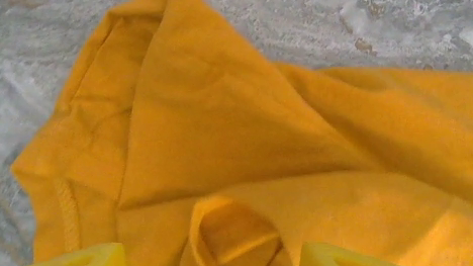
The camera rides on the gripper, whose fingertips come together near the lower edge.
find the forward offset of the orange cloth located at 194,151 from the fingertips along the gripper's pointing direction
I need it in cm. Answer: 8.6
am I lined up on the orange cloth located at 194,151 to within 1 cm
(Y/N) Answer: N.
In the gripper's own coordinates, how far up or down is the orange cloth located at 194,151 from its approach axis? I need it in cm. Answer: down by 2.0
